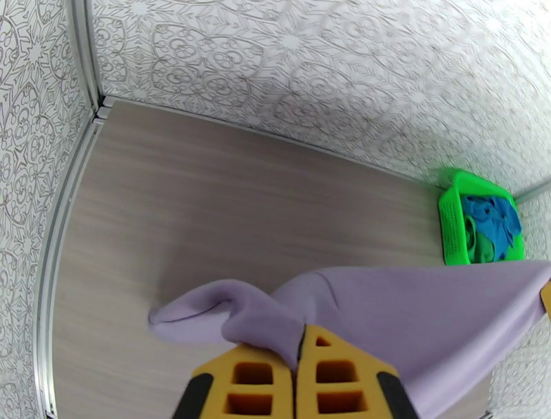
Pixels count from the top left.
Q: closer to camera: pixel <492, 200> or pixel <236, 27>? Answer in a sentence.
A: Pixel <236, 27> is nearer.
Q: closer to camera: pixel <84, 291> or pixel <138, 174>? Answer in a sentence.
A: Pixel <84, 291> is nearer.
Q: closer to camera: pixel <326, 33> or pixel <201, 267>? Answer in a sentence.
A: Pixel <326, 33> is nearer.
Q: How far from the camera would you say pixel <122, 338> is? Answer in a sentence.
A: It's 35.3 cm away.
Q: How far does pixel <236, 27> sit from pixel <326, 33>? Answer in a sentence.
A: They're about 12.8 cm apart.
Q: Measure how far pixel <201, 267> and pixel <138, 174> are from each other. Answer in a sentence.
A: It's about 19.5 cm.
